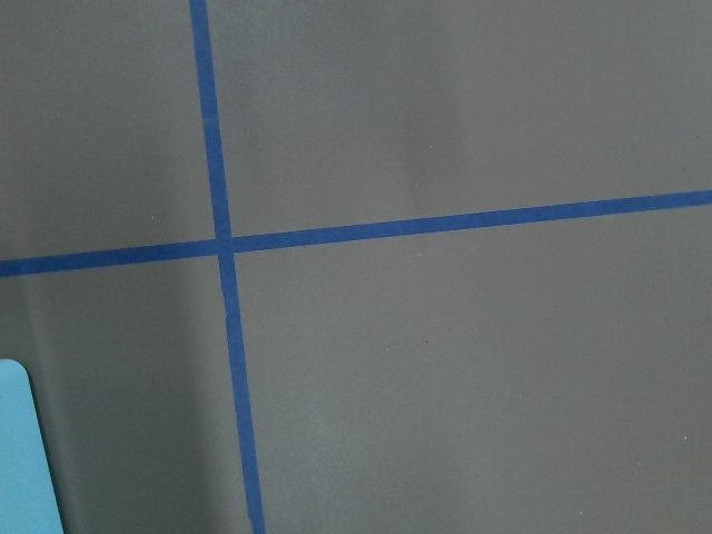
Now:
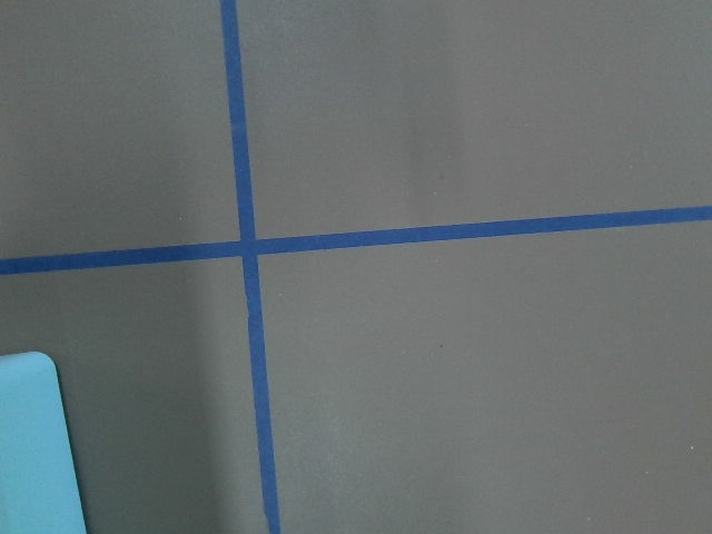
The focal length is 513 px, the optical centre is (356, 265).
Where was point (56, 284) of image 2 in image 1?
[25, 288]
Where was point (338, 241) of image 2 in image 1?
[318, 237]
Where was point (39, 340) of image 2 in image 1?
[10, 348]
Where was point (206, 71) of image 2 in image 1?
[175, 63]
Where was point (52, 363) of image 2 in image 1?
[24, 370]
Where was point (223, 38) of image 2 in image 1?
[191, 28]
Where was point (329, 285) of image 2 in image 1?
[309, 282]
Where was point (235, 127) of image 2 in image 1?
[206, 121]
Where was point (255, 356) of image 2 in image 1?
[234, 357]
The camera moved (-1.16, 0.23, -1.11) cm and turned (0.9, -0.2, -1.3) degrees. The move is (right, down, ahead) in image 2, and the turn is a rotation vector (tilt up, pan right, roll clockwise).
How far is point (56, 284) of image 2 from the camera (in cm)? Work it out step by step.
In image 1: (25, 288)
Lens distortion: small
Corrected for the turn = (25, 288) rotated by (-0.9, 0.2, 1.3) degrees = (27, 289)
Parallax in x = 27 - 56 = -29 px
Pixels from centre = 27 - 356 = -329 px
Depth = (focal length · move right - pixels from centre · move ahead) / parallax = (513 · (-1.16) - (-329) · (-1.11)) / (-29) = (-595.08 - 365.19) / (-29) = -960.27 / (-29) = 33.1 cm
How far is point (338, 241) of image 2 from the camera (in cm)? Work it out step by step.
In image 1: (318, 237)
Lens distortion: small
Corrected for the turn = (318, 237) rotated by (-0.9, 0.2, 1.3) degrees = (320, 244)
Parallax in x = 320 - 338 = -18 px
Pixels from centre = 320 - 356 = -36 px
Depth = (focal length · move right - pixels from centre · move ahead) / parallax = (513 · (-1.16) - (-36) · (-1.11)) / (-18) = (-595.08 - 39.96) / (-18) = -635.04 / (-18) = 35.3 cm
